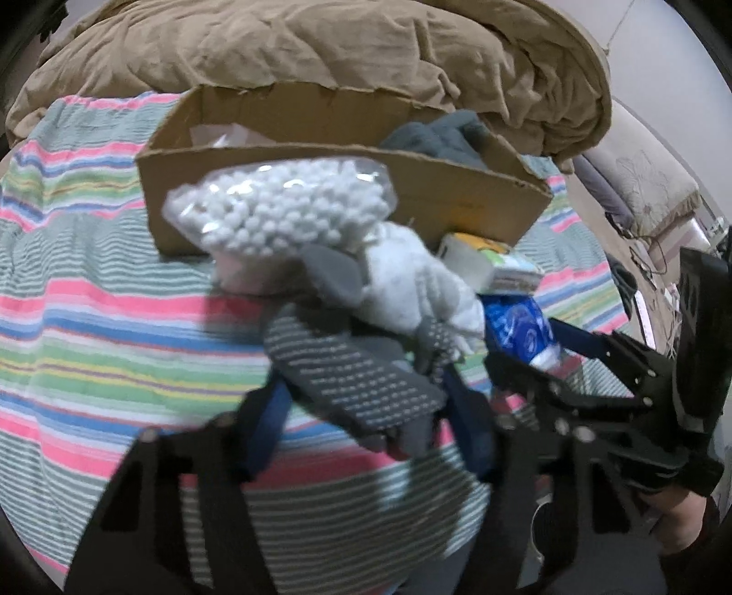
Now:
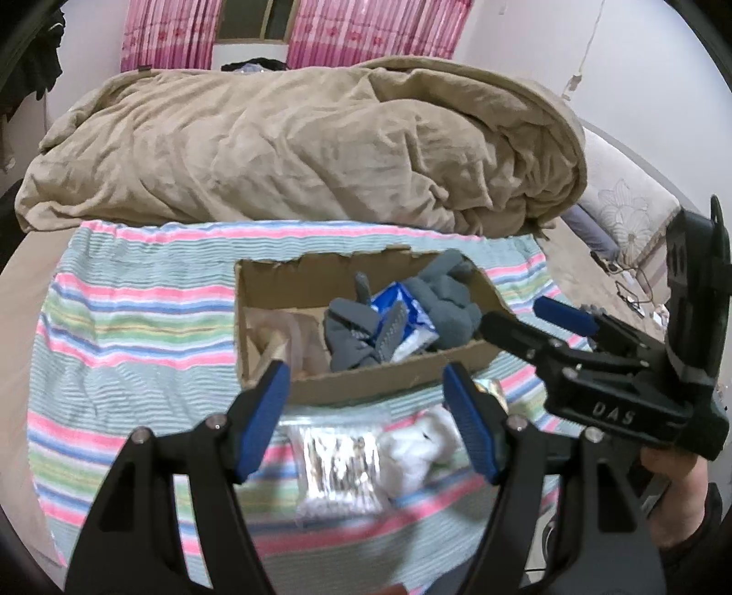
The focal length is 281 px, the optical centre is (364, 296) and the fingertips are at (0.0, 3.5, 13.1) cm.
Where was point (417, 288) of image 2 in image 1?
[419, 130]
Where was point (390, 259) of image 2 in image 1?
[385, 106]
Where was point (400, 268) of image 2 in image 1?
[398, 119]
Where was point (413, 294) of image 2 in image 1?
[414, 136]
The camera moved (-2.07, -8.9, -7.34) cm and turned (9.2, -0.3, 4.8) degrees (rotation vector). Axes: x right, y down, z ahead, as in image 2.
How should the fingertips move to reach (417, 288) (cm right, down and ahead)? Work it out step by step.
Same point in image 1: (419, 130)
Lens distortion: too large to triangulate
Estimated depth ≈ 28.2 cm
Right of the camera = (x − centre x) × depth ÷ focal length = (417 − 364) × 28.2 ÷ 281 = 5.3 cm
Down from the camera = (y − centre y) × depth ÷ focal length = (288 − 296) × 28.2 ÷ 281 = -0.8 cm
Offset = (right, down, depth) − fingertips = (5.3, -0.8, 28.2) − (0.0, 3.5, 13.1) = (5.3, -4.3, 15.1) cm
Would the fingertips close on that exact spot? no
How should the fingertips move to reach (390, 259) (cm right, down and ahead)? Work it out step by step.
Same point in image 1: (385, 106)
Lens distortion: too large to triangulate
Estimated depth ≈ 28.8 cm
Right of the camera = (x − centre x) × depth ÷ focal length = (390 − 364) × 28.8 ÷ 281 = 2.7 cm
Down from the camera = (y − centre y) × depth ÷ focal length = (259 − 296) × 28.8 ÷ 281 = -3.8 cm
Offset = (right, down, depth) − fingertips = (2.7, -3.8, 28.8) − (0.0, 3.5, 13.1) = (2.7, -7.3, 15.7) cm
Would the fingertips close on that exact spot? no
